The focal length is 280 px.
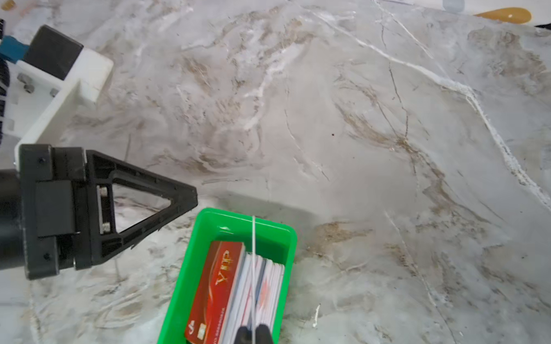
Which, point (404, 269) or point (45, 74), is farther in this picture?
point (404, 269)

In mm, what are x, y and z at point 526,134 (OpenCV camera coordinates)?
(260, -36, 312)

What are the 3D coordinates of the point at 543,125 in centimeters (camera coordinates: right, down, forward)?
(27.9, -4.4, 31.5)

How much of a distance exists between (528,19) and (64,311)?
25.31 inches

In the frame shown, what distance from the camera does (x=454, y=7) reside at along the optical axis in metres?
0.405

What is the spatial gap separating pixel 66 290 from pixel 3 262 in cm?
17.0

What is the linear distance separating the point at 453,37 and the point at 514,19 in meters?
0.099

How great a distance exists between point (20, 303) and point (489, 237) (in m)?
0.478

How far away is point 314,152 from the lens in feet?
1.047

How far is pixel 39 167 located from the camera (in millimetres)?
130

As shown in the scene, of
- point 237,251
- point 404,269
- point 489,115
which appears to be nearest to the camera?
point 237,251

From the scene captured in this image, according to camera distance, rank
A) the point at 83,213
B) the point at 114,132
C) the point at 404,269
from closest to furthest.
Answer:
the point at 83,213, the point at 404,269, the point at 114,132

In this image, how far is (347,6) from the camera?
1.341ft

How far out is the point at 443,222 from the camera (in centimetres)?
28.0

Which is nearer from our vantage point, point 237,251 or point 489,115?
point 237,251

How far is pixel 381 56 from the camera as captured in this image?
368 millimetres

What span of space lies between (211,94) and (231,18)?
0.133 meters

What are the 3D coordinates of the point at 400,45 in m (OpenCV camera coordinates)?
(0.157, -0.150, 0.373)

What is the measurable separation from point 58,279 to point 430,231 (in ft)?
1.272

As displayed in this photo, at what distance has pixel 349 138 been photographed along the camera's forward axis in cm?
32.4

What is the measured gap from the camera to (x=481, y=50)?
361 millimetres

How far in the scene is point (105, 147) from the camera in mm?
340
